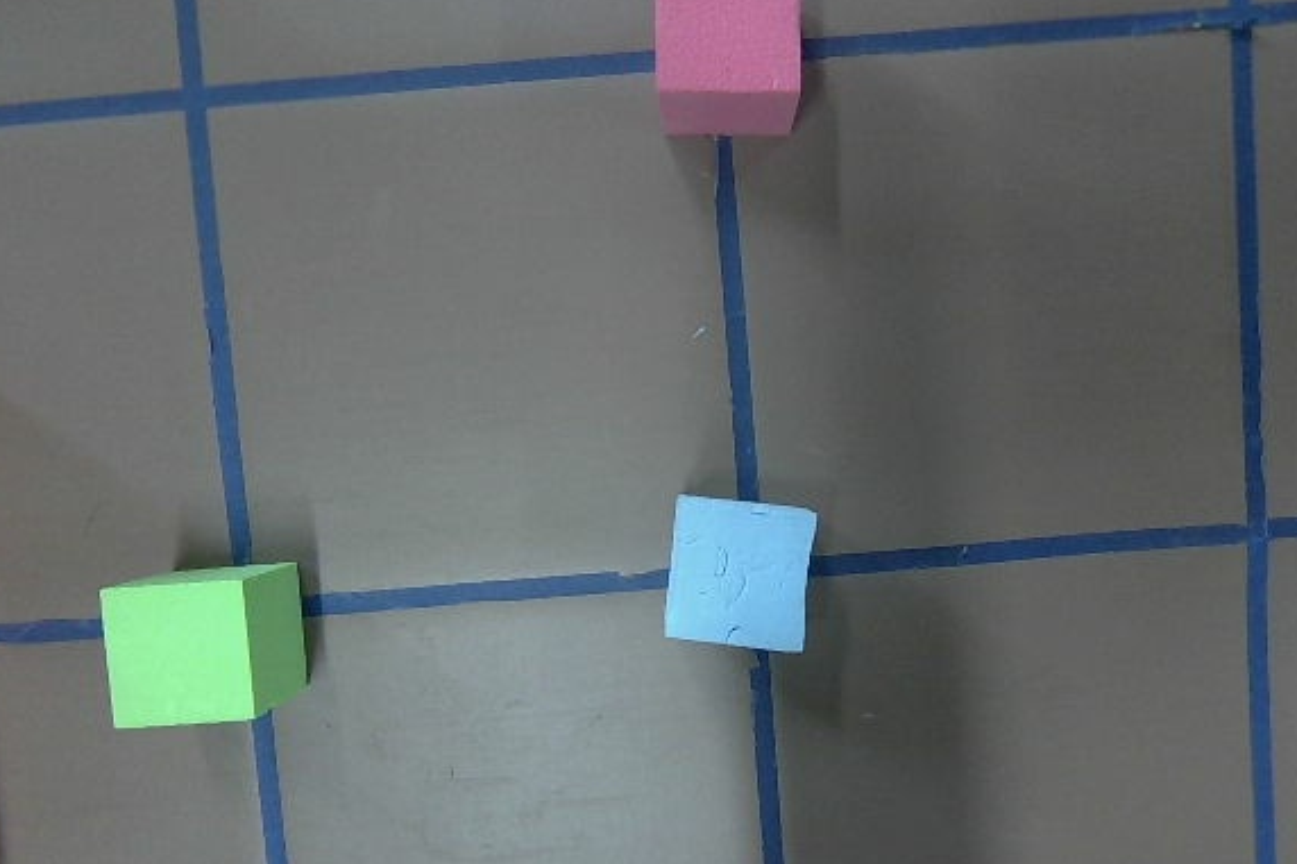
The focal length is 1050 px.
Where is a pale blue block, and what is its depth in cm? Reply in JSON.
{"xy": [738, 552], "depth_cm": 45.6}
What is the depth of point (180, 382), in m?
0.508
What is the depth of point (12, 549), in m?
0.515
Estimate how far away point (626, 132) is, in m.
0.499
